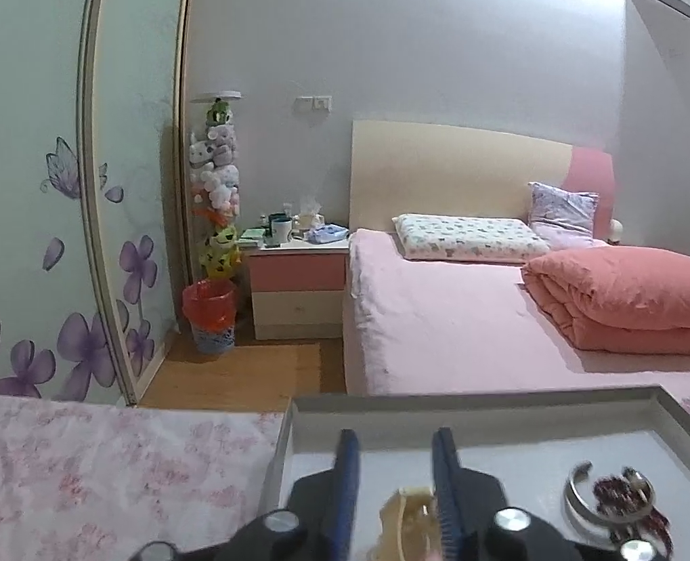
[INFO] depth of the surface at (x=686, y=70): 1.77 metres.
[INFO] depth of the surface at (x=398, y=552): 0.16 metres.
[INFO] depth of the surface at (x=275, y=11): 1.76 metres.
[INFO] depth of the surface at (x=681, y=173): 2.00 metres.
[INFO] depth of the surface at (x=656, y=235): 2.12 metres.
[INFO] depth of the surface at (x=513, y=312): 1.24 metres.
